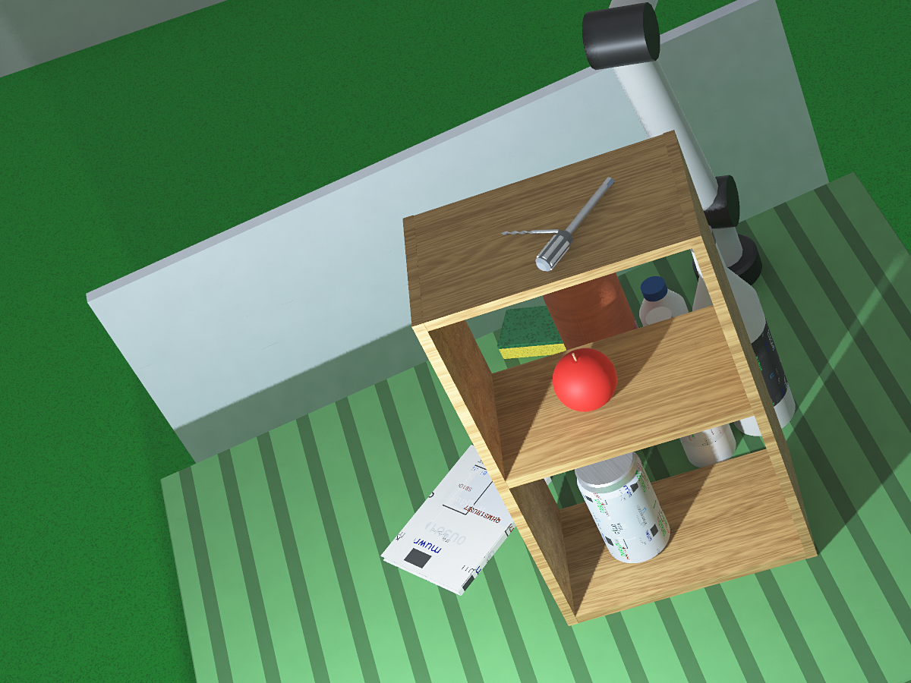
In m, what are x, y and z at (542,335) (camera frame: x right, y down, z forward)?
(0.111, -0.007, 2.548)

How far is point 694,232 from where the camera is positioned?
1868 mm

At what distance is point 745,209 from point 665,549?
795 millimetres

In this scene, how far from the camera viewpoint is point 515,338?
256.2 centimetres

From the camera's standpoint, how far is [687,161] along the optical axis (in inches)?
92.56

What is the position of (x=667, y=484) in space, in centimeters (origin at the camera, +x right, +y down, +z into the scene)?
(24.8, 16.7, 232.5)

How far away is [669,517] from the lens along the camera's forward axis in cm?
229.1

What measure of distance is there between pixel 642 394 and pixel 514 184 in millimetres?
268

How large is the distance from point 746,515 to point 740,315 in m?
0.247

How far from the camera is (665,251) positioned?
1874 mm

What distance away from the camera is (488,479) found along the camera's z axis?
7.980 feet

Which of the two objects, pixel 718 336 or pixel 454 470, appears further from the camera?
pixel 454 470

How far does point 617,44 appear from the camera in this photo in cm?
216.4

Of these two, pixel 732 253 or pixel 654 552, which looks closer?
pixel 654 552

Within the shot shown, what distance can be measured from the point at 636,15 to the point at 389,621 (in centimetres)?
75.9

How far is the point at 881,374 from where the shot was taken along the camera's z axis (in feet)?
7.686

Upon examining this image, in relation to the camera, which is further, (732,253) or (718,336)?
(732,253)

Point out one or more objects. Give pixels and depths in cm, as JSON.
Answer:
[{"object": "jar", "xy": [624, 508], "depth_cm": 218.8}]
